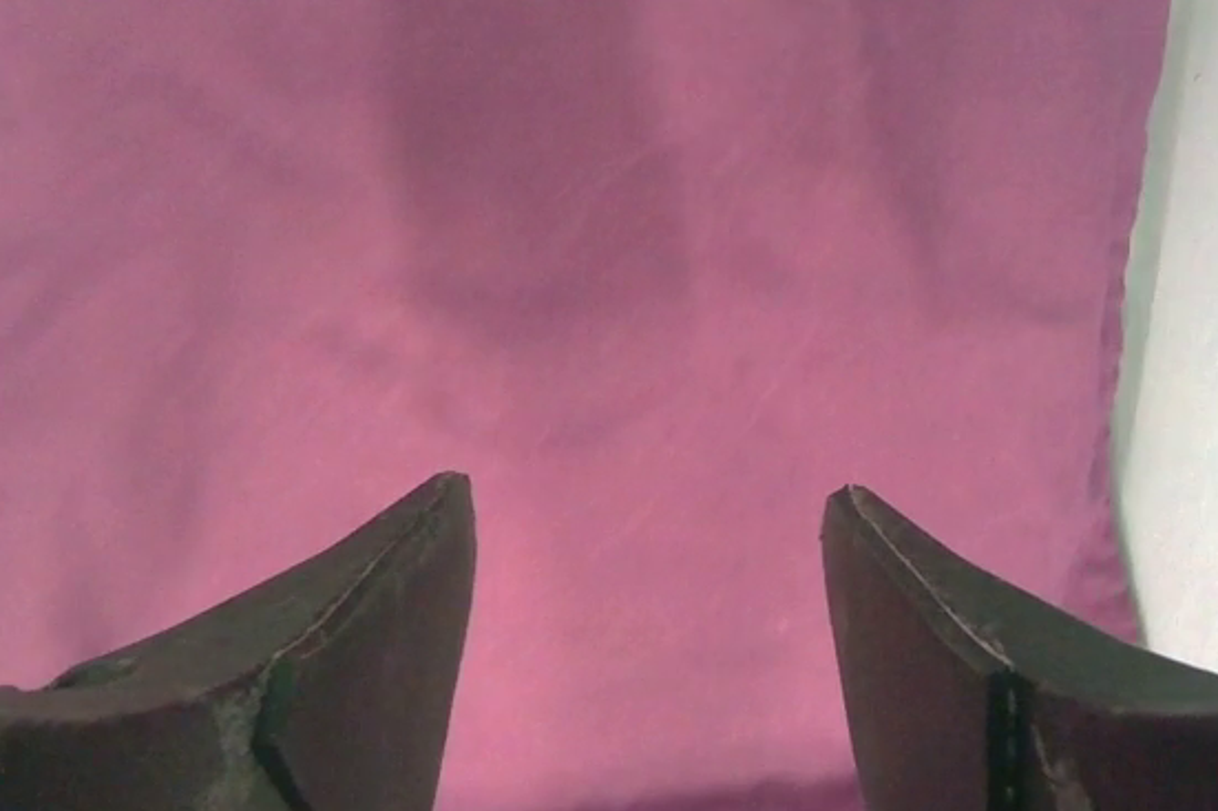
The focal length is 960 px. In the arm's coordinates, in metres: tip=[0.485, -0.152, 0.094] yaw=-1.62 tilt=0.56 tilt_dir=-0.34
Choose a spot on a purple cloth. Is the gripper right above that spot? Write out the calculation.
Purple cloth: at (315, 173)
Spot straight below the gripper: (592, 361)
Gap right in the picture ≈ -0.056 m
Gap up in the picture ≈ 0.044 m
Picture right, in the arm's axes = (cos(yaw), sin(yaw)) = (cos(-1.62), sin(-1.62)) = (-0.049, -0.999)
Picture up, in the arm's axes = (-sin(yaw), cos(yaw)) = (0.999, -0.049)
Move = gap right × picture right + gap up × picture up = -0.056 × (-0.049, -0.999) + 0.044 × (0.999, -0.049) = (0.047, 0.054) m
New position = tip + move = (0.485, -0.152) + (0.047, 0.054) = (0.532, -0.098) m
Length of the move = √(0.047² + 0.054²) = 0.072 m
Lined up (within 0.02 m)? 0.072 ≥ 0.02, so no
